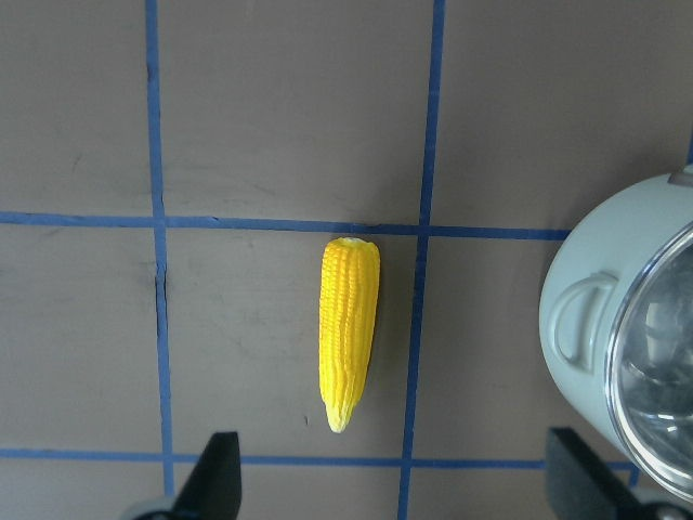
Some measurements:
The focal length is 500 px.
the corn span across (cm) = 5
